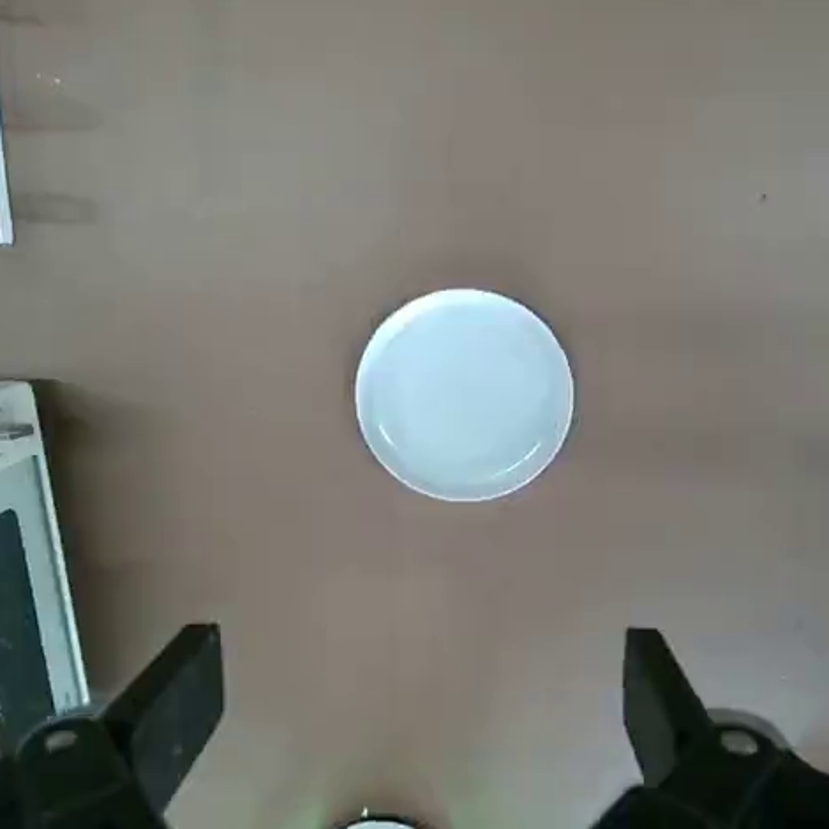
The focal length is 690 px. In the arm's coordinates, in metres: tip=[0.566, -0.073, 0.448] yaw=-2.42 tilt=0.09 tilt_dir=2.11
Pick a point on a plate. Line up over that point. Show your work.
Plate: at (463, 383)
Going straight down, the gripper lands at: (470, 366)
Error right in the image ≈ -0.006 m
Error up in the image ≈ -0.015 m
Image right, in the arm's axes = (cos(yaw), sin(yaw)) = (cos(-2.42), sin(-2.42)) = (-0.751, -0.661)
Image up, in the arm's axes = (-sin(yaw), cos(yaw)) = (0.661, -0.751)
Move = error right * image right + error up * image up = -0.006 * (-0.751, -0.661) + (-0.015) * (0.661, -0.751) = (-0.005, 0.015) m
New position = tip + move = (0.566, -0.073) + (-0.005, 0.015) = (0.561, -0.058) m
Length of the move = sqrt((-0.005)^2 + 0.015^2) = 0.016 m
Lined up before the move (within 0.02 m)? 0.016 < 0.02, so yes
